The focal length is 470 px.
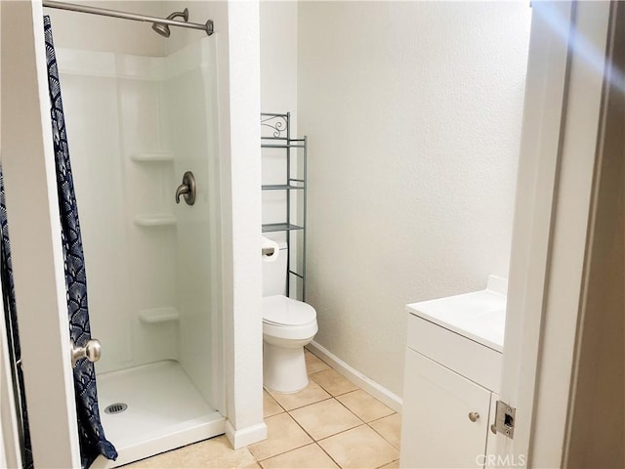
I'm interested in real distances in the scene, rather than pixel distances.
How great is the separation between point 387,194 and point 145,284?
1.47 m

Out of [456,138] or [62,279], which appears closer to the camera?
[62,279]

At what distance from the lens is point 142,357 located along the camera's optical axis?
8.96 feet

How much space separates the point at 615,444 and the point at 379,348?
1804mm

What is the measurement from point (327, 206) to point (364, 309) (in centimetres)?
66

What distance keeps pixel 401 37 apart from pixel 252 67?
75 centimetres

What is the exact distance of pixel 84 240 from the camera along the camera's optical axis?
2.51 m

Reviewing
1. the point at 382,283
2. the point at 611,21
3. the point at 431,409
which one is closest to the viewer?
the point at 611,21

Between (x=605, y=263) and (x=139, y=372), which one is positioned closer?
(x=605, y=263)

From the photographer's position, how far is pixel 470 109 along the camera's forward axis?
1853 millimetres

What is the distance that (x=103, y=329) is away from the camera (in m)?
2.62

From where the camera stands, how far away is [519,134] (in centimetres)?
167

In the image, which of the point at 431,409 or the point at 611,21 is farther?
the point at 431,409

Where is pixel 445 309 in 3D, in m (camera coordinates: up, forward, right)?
(-0.26, 1.61, 0.46)

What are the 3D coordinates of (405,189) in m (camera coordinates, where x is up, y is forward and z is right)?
(0.21, 2.19, 0.43)

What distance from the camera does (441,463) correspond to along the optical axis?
1539 mm

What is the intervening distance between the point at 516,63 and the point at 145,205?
6.47 ft

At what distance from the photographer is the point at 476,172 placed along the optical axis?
6.08 feet

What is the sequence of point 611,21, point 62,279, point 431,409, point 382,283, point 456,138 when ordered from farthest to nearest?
1. point 382,283
2. point 456,138
3. point 431,409
4. point 62,279
5. point 611,21

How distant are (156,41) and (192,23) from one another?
0.84 m

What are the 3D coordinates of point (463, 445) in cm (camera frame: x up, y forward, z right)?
(-65, 145, 46)

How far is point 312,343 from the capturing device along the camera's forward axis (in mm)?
3061

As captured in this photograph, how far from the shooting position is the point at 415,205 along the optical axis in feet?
7.05
